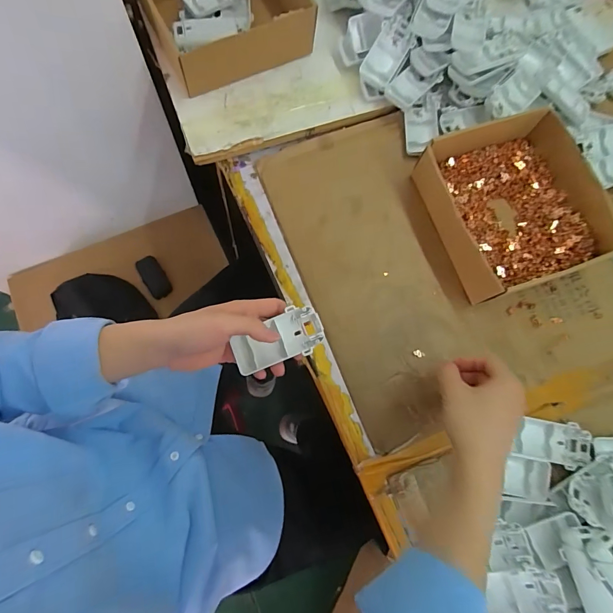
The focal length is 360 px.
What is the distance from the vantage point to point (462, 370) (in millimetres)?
412

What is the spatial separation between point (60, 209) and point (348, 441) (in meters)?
0.742

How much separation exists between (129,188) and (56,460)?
605 mm

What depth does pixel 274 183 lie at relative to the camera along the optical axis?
52.2 cm

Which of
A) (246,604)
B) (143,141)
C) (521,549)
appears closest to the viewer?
(521,549)

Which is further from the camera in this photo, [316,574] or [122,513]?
[316,574]

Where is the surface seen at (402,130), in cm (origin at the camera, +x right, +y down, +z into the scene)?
(14.0, -25.9, 54.4)

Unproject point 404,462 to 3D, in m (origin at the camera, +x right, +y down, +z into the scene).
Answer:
(0.113, 0.183, 0.429)

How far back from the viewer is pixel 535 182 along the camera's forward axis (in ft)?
1.690

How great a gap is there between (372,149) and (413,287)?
21.1 cm

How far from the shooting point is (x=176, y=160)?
0.739 m

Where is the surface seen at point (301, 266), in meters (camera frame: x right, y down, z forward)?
(-0.009, -0.055, 0.501)

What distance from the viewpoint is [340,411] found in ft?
1.452

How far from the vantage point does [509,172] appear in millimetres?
518

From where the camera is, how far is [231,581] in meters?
0.476

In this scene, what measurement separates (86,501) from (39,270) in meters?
0.712

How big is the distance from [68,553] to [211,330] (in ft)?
0.691

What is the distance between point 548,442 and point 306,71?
59.2 cm

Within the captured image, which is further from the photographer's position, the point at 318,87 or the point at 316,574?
the point at 316,574

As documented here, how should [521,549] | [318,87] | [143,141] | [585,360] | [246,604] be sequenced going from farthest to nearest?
[246,604], [143,141], [318,87], [585,360], [521,549]

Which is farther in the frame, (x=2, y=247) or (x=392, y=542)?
(x=2, y=247)

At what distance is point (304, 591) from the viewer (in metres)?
0.988

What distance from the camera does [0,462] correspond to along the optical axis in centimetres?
27.5
